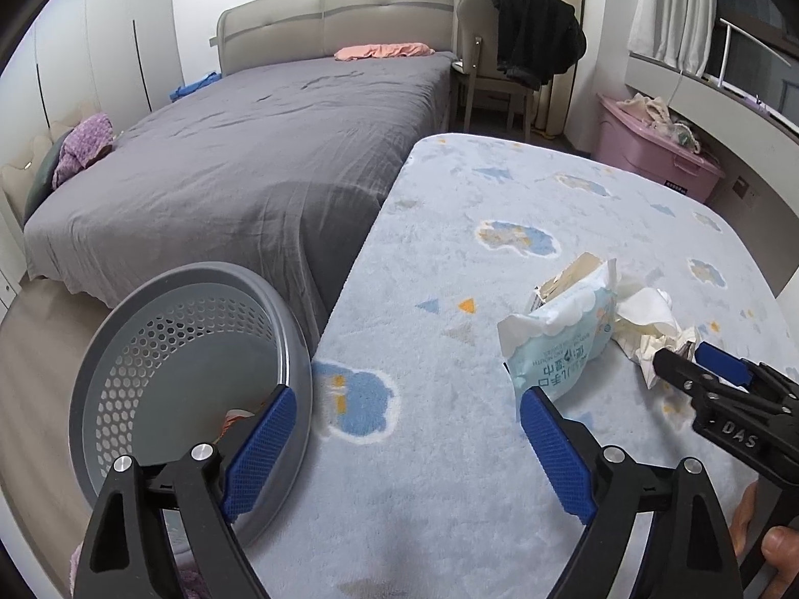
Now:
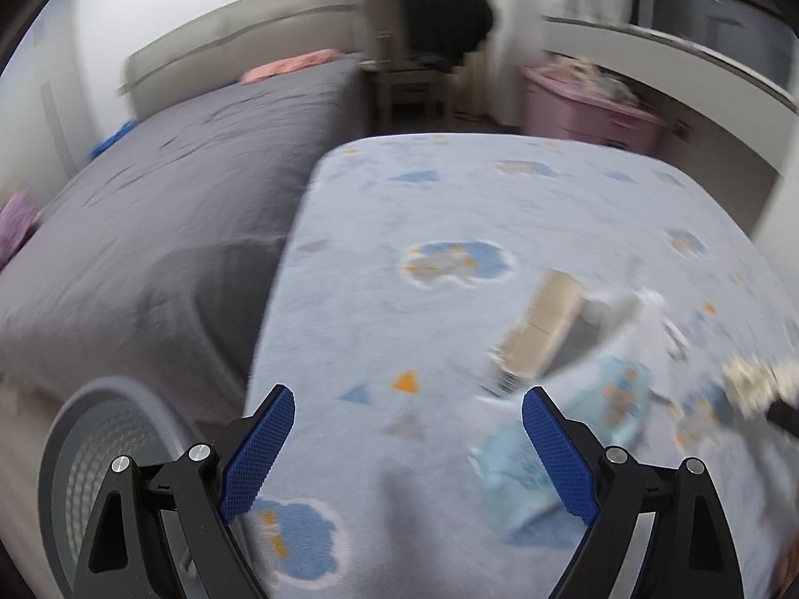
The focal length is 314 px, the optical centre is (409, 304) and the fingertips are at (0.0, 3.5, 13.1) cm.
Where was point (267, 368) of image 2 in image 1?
[363, 276]
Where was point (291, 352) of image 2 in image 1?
[383, 269]
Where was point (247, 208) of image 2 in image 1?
[355, 163]
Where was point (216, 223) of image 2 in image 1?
[329, 168]
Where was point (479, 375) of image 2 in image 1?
[519, 311]
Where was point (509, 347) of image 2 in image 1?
[545, 287]
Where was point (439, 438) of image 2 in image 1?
[485, 346]
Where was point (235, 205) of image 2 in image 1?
[346, 159]
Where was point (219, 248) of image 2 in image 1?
[331, 187]
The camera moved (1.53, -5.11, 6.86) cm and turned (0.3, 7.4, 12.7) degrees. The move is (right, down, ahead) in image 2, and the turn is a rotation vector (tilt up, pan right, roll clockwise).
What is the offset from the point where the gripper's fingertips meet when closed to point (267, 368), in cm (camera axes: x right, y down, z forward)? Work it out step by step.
Same point in image 1: (363, 276)
Lens distortion: too large to triangulate
Estimated depth ≈ 19.0 cm
Right of the camera ≈ -9.4 cm
Down from the camera ≈ 4.2 cm
Offset = (right, down, depth) - fingertips = (-9.4, 4.2, 19.0) - (0.0, 3.5, 13.1) = (-9.4, 0.7, 5.9) cm
Between the fingers? no
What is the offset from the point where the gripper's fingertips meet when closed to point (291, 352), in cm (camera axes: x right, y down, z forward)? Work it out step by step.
Same point in image 1: (383, 269)
Lens distortion: small
Corrected for the turn = (383, 269) rotated by (-0.3, -7.4, -12.7) degrees = (335, 281)
Disparity in y = 281 - 352 = -71 px
Pixels from centre = 281 - 304 = -23 px
Depth = (focal length × move down - pixels from centre × move ahead) / disparity = (314 × (-5.11) - (-23) × 6.86) / (-71) = (-1604.54 - (-157.78)) / (-71) = -1446.76 / (-71) = 20.4 cm
Right of the camera ≈ -8.1 cm
Down from the camera ≈ 3.3 cm
Offset = (right, down, depth) - fingertips = (-8.1, 3.3, 20.4) - (0.0, 3.5, 13.1) = (-8.1, -0.2, 7.3) cm
Between the fingers? no
